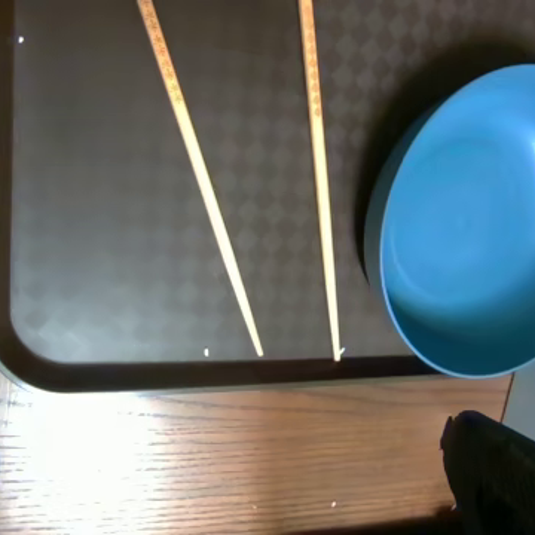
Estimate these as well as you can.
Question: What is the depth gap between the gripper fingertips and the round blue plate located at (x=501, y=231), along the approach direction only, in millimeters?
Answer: Around 267 millimeters

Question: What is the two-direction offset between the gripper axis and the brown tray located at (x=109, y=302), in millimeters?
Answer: 63 millimeters left and 72 millimeters down

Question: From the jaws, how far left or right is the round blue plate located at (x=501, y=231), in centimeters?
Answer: 21.5 centimeters right

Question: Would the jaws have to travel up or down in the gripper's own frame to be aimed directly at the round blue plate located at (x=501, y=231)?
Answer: Down

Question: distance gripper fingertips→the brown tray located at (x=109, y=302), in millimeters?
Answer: Around 203 millimeters

